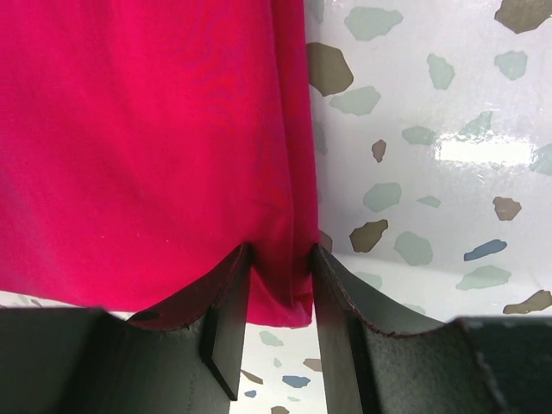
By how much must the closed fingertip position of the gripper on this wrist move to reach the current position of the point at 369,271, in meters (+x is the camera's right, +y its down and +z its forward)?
(0.041, 0.009, 0.006)

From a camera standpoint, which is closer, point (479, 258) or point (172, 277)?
point (479, 258)

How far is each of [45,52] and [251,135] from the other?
0.090 m

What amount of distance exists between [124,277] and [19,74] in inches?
4.18

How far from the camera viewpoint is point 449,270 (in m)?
0.144

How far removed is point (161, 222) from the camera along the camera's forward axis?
16.1 centimetres

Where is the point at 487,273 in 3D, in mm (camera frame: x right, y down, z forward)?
(85, 26, 140)

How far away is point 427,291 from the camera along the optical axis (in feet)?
0.500

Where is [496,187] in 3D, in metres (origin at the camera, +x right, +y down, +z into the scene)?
(0.077, -0.009, 0.122)

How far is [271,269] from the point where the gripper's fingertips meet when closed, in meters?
0.008

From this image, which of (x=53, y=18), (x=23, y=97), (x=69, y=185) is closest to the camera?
(x=53, y=18)

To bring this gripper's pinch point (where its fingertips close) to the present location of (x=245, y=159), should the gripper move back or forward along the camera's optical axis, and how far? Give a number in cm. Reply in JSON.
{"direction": "back", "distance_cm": 1.9}

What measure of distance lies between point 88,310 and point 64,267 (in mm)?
196

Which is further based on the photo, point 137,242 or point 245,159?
point 137,242

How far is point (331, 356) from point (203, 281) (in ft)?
0.138

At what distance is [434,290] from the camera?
15.1 centimetres

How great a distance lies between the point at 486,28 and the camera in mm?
100

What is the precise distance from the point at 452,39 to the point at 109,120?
131 mm

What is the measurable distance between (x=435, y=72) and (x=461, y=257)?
0.075 meters

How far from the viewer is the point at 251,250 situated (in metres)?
0.149

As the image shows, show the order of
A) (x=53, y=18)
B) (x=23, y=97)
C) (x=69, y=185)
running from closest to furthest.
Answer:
(x=53, y=18) < (x=23, y=97) < (x=69, y=185)

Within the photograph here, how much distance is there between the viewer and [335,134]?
0.419ft

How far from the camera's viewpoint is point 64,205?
173 millimetres

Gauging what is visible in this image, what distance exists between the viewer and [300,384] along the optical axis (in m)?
0.213

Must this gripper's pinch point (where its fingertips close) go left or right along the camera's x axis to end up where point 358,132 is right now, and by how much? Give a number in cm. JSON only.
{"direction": "right", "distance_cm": 2.9}

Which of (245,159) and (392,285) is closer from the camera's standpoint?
(245,159)

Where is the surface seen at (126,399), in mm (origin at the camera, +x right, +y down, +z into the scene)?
(-19, 23, 41)
